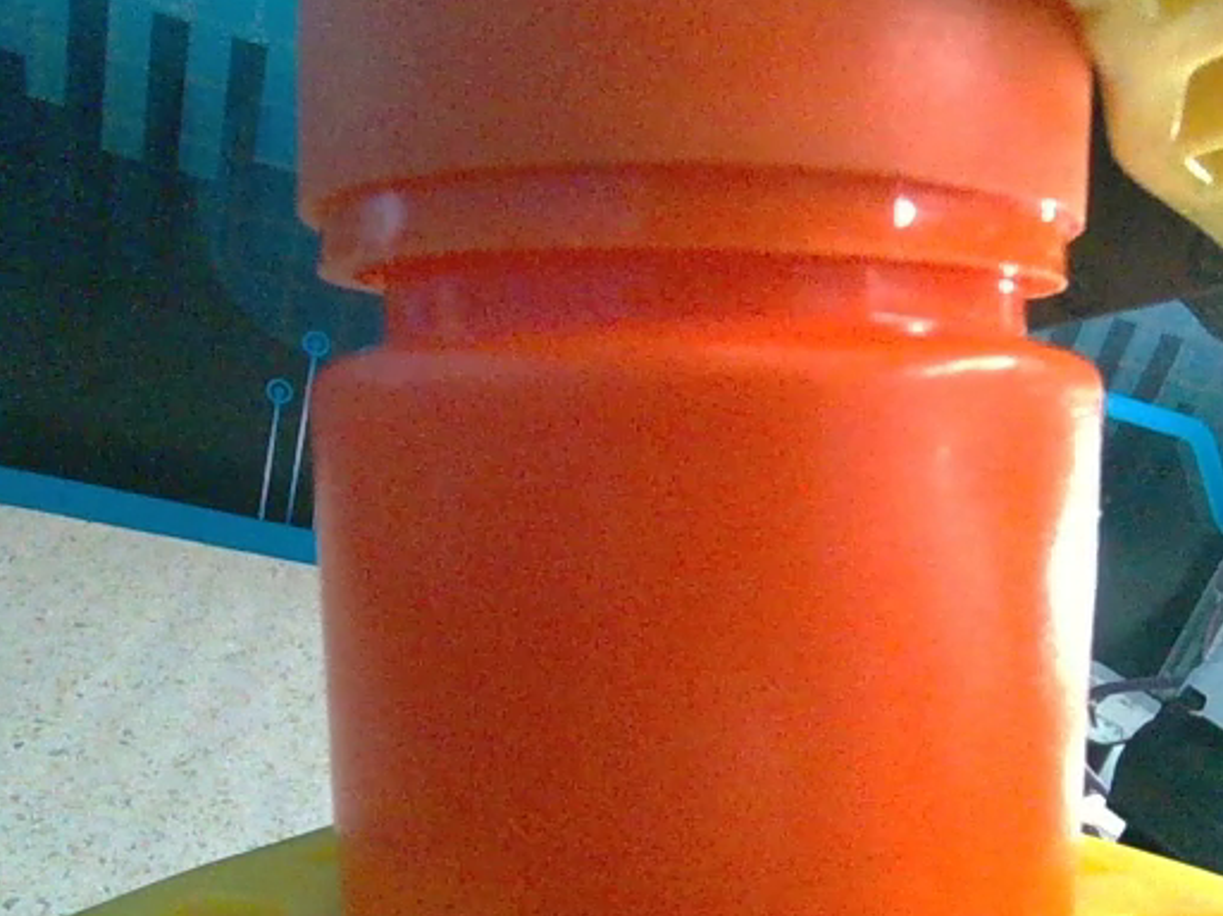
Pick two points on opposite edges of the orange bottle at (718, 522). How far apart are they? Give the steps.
Physical size ≈ 4.8 cm
Edge pixels: (320, 522), (1093, 522)
Apparent size = 1093 - 320 = 773 px
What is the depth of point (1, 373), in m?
0.597
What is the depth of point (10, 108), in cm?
53.7
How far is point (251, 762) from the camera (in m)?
0.435
